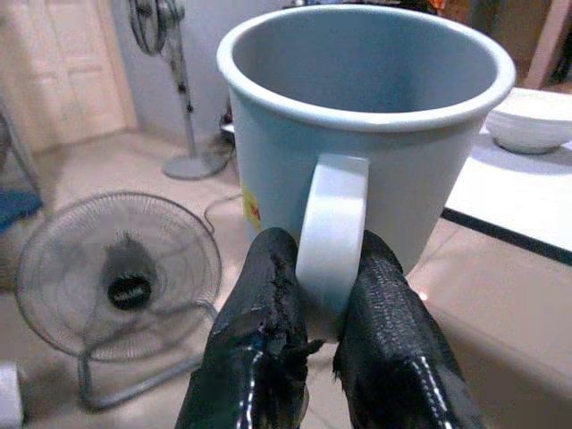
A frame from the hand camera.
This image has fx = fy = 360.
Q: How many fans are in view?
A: There are two fans in view.
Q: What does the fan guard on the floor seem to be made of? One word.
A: Metal
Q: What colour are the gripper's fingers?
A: The gripper's fingers are black.
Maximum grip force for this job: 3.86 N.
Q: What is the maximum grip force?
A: The maximum grip force is 3.86 N.
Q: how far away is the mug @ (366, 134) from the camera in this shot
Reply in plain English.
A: The depth is 8.3 cm.
